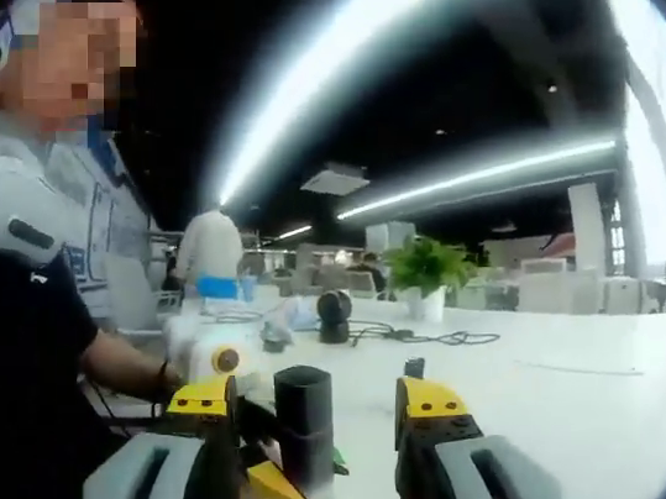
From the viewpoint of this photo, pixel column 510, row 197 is 429.4 cm away.
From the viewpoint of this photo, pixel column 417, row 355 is 52.8 cm away.
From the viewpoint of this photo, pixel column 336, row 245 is 559.4 cm away.
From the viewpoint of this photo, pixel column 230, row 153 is 339.1 cm away.
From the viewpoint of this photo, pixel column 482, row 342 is 56.8 cm away.
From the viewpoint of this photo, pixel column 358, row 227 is 564.1 cm away.
